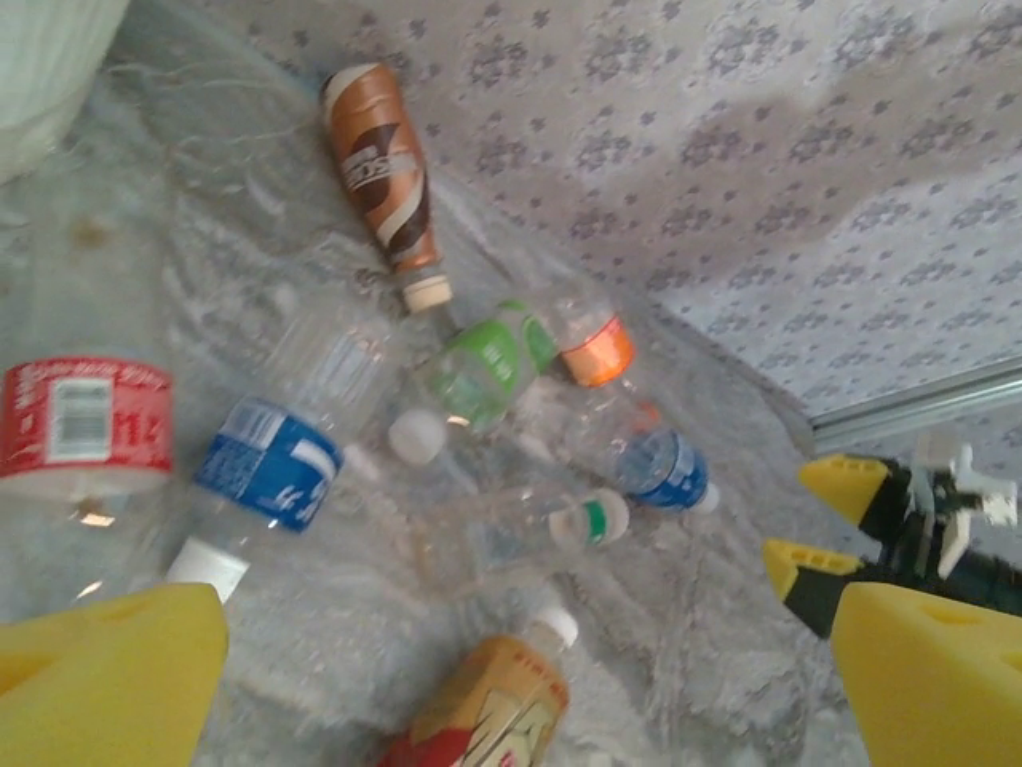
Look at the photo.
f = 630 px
Input: I'd like to know the width of the brown NESCAFE bottle @ (377,151). In cm, please. Number only.
Output: 5.3
Input: Say which is more distant from the camera: the blue-labelled bottle @ (275,456) or the brown NESCAFE bottle @ (377,151).
Output: brown NESCAFE bottle
Input: How long is the brown NESCAFE bottle @ (377,151), in cm? Number only.
Output: 16.3
Input: Distance, the brown NESCAFE bottle @ (377,151) to the blue-labelled bottle @ (275,456), in cm? Number only.
Output: 22.4
